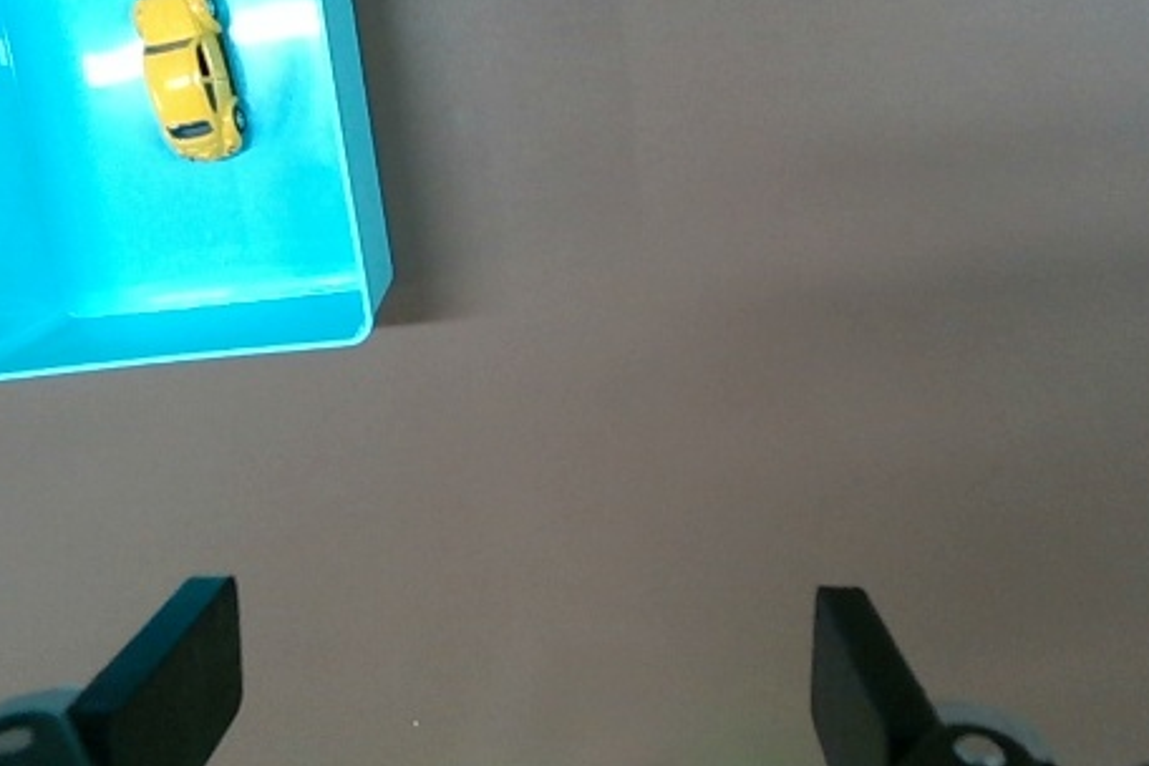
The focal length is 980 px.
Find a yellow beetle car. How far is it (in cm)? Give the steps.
Pixel: (187, 79)
Opposite edges: (147, 85), (227, 64)
Apparent span = sqrt((227 - 147)^2 + (85 - 64)^2) = 83 px
Real span ≈ 4.8 cm
Depth = focal length * real span / apparent span = 980 * 4.8 / 83 = 56.7 cm
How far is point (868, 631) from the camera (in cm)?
13.4
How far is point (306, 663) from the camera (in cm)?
70.2
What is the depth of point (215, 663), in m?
0.142
